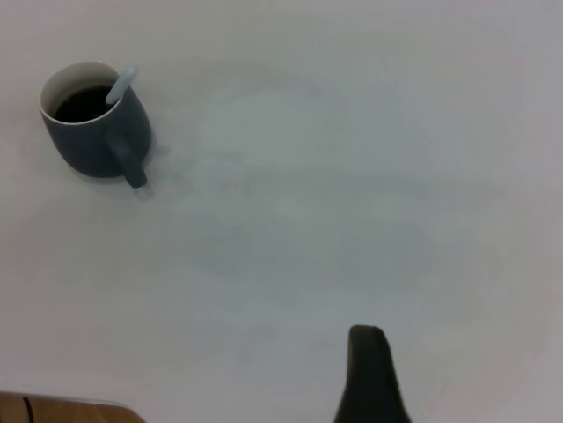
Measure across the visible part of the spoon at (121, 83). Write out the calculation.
Physical span ≈ 4.4 cm
Endpoints: (108, 104), (134, 65)
Span in the image = √((134 - 108)² + (104 - 65)²) = 47 px
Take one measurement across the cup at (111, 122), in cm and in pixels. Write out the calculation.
Physical span ≈ 9.3 cm
Endpoints: (58, 149), (142, 107)
Span in the image = √((142 - 58)² + (149 - 107)²) = 94 px
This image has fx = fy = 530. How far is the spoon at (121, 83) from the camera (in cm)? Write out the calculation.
Depth = focal length · physical span / span in the image = 530 · 4.4 / 47 = 49.6 cm
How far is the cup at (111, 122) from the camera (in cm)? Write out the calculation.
Depth = focal length · physical span / span in the image = 530 · 9.3 / 94 = 52.4 cm
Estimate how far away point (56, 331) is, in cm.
47.9
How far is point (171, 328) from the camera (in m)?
0.48
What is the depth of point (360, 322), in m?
0.48
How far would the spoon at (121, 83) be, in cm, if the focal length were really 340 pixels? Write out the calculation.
Depth = focal length · physical span / span in the image = 340 · 4.4 / 47 = 31.8 cm
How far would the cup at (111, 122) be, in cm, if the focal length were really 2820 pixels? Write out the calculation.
Depth = focal length · physical span / span in the image = 2820 · 9.3 / 94 = 279.0 cm
